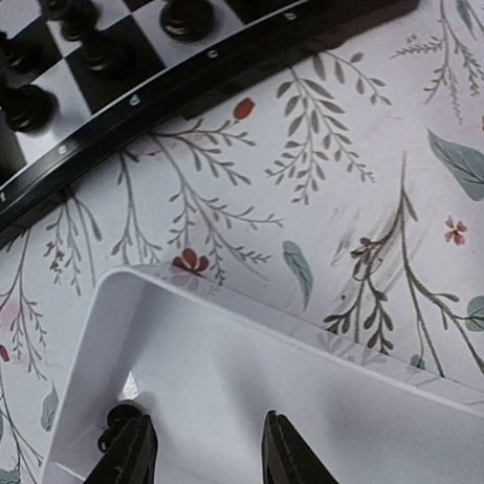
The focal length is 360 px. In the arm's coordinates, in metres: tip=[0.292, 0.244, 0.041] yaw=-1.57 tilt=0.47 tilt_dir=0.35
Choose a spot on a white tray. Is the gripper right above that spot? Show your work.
White tray: at (215, 358)
Where the gripper would land: (222, 387)
Error right in the image ≈ -0.003 m
Error up in the image ≈ 0.011 m
Image right, in the arm's axes = (cos(yaw), sin(yaw)) = (cos(-1.57), sin(-1.57)) = (0.001, -1.000)
Image up, in the arm's axes = (-sin(yaw), cos(yaw)) = (1.000, 0.001)
Move = error right * image right + error up * image up = -0.003 * (0.001, -1.000) + 0.011 * (1.000, 0.001) = (0.011, 0.003) m
Goal = tip + move = (0.292, 0.244) + (0.011, 0.003) = (0.303, 0.247) m
Distance to move = sqrt(0.011^2 + 0.003^2) = 0.011 m
Lined up (within 0.02 m)? 0.011 < 0.02, so yes
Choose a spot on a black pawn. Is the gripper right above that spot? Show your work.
Black pawn: at (22, 55)
Where the gripper would land: (222, 387)
Error right in the image ≈ -0.075 m
Error up in the image ≈ 0.132 m
Image right, in the arm's axes = (cos(yaw), sin(yaw)) = (cos(-1.57), sin(-1.57)) = (0.001, -1.000)
Image up, in the arm's axes = (-sin(yaw), cos(yaw)) = (1.000, 0.001)
Move = error right * image right + error up * image up = -0.075 * (0.001, -1.000) + 0.132 * (1.000, 0.001) = (0.132, 0.075) m
Goal = tip + move = (0.292, 0.244) + (0.132, 0.075) = (0.424, 0.319) m
Distance to move = sqrt(0.132^2 + 0.075^2) = 0.152 m
Lined up (within 0.02 m)? 0.152 >= 0.02, so no
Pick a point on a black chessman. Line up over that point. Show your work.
Black chessman: at (28, 107)
Where the gripper would land: (222, 387)
Error right in the image ≈ -0.065 m
Error up in the image ≈ 0.105 m
Image right, in the arm's axes = (cos(yaw), sin(yaw)) = (cos(-1.57), sin(-1.57)) = (0.001, -1.000)
Image up, in the arm's axes = (-sin(yaw), cos(yaw)) = (1.000, 0.001)
Move = error right * image right + error up * image up = -0.065 * (0.001, -1.000) + 0.105 * (1.000, 0.001) = (0.105, 0.065) m
Goal = tip + move = (0.292, 0.244) + (0.105, 0.065) = (0.397, 0.309) m
Distance to move = sqrt(0.105^2 + 0.065^2) = 0.123 m
Already lined up (within 0.02 m)? 0.123 >= 0.02, so no
